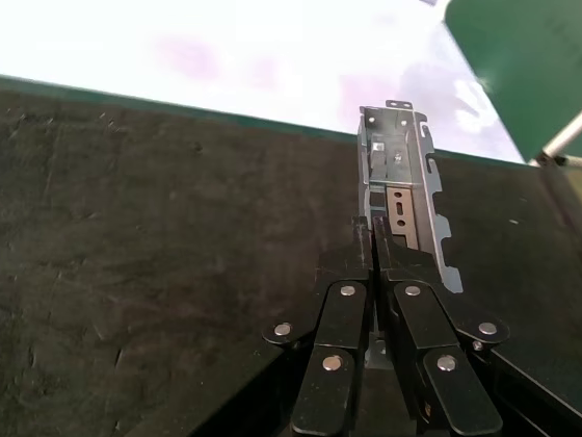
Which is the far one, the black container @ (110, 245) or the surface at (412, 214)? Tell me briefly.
The black container @ (110, 245), I'd say.
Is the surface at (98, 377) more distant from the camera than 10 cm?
yes
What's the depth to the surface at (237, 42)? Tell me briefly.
53.8 cm, roughly.
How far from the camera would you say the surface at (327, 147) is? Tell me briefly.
It's 27.9 cm away.
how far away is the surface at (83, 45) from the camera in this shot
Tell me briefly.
I'd say 45.3 cm.
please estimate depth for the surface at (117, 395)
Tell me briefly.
Roughly 17.0 cm from the viewpoint.
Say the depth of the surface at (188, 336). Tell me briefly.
The camera is 19.0 cm from the surface at (188, 336).
